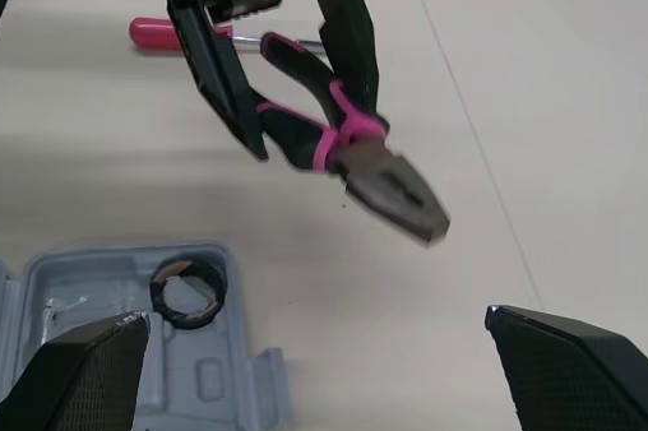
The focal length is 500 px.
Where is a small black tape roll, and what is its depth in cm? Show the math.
Pixel: (184, 268)
Endpoints: (165, 319), (210, 264)
Size in the image = √((210 - 165)² + (319 - 264)²) = 71 px
Real size ≈ 4.3 cm
Distance = focal length · real size / size in the image = 500 · 4.3 / 71 = 30.3 cm
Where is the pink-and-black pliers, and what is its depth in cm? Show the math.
Pixel: (346, 147)
Endpoints: (320, 170), (376, 112)
Size in the image = √((376 - 320)² + (170 - 112)²) = 81 px
Real size ≈ 3.6 cm
Distance = focal length · real size / size in the image = 500 · 3.6 / 81 = 22.2 cm
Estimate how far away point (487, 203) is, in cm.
37.2
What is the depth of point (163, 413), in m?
0.256
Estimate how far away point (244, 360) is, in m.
0.272
